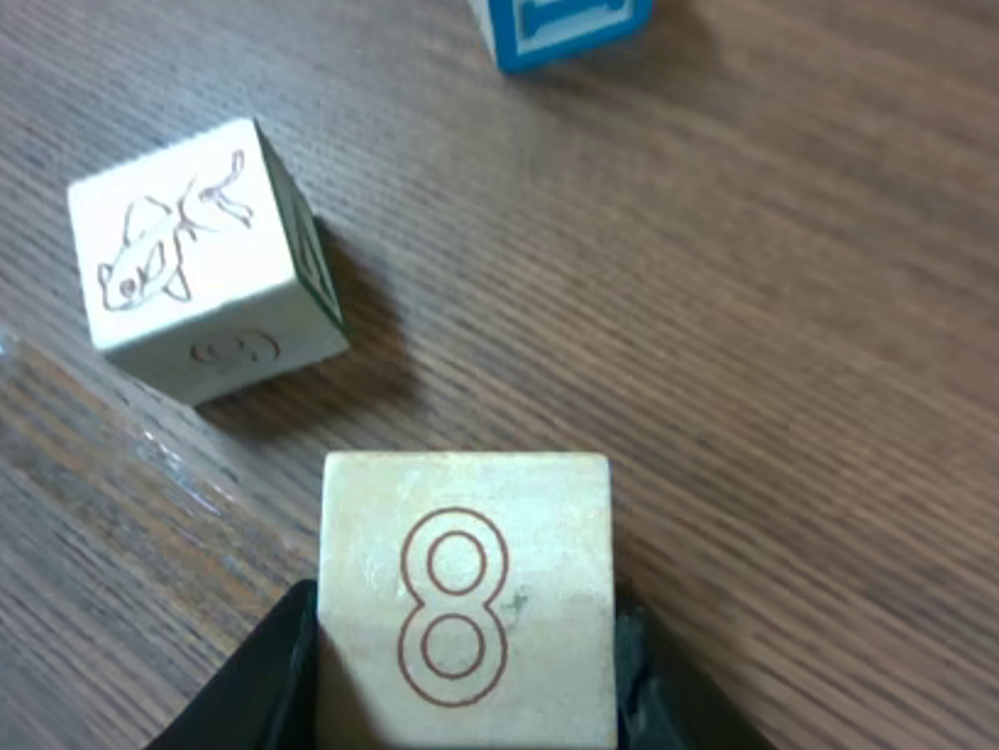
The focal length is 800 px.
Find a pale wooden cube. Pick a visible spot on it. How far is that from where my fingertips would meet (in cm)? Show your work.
Where the fingertips would meet: at (466, 621), depth ≈ 9.5 cm
Pale wooden cube: at (467, 536), depth ≈ 8.2 cm
Forward = object depth − fingertip depth = 8.2 − 9.5 = -1.3 cm
Right of the fingertips ≈ 0.0 cm
Down from the fingertips ≈ -1.4 cm
Distance = √(forward² + right² + down²) = √((-1.3)² + 0.0² + (-1.4)²) = 1.9 cm
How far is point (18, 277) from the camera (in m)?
0.149
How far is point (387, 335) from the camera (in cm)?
13.5
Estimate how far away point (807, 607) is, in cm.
11.2
